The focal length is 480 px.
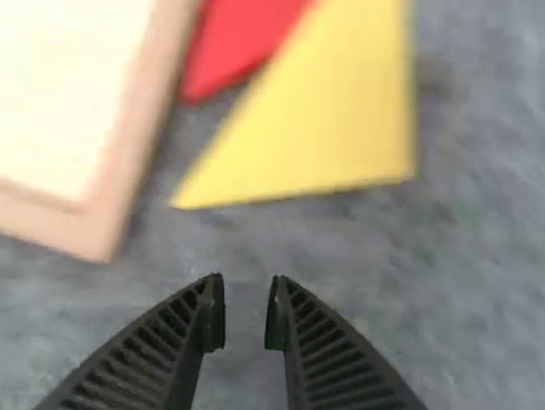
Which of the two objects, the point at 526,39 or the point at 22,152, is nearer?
the point at 22,152

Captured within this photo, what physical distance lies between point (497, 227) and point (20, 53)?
14.8 centimetres

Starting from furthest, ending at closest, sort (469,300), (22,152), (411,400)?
(469,300) > (22,152) > (411,400)

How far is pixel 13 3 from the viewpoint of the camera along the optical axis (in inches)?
5.04

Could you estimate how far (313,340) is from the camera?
10.3cm

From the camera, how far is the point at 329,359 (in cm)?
9.7

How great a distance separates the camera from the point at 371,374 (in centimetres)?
9.3

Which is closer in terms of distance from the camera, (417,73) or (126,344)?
(126,344)

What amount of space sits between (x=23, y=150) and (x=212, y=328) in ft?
0.23

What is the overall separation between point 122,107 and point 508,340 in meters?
0.13

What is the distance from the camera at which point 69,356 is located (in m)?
0.12

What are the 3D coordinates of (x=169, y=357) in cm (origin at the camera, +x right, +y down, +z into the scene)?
(-2.1, 3.1, 9.7)

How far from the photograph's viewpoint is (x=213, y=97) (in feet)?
0.46

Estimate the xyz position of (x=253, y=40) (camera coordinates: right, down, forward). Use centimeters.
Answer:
(-0.5, -4.6, 13.6)

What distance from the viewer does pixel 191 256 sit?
134 mm

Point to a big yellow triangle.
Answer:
(334,119)

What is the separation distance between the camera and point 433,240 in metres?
0.15

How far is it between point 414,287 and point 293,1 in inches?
3.55
